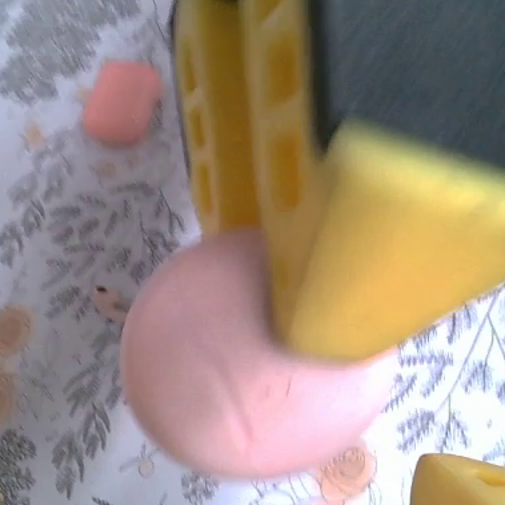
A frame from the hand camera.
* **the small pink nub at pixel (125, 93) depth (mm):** 336
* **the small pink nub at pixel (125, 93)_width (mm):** 44
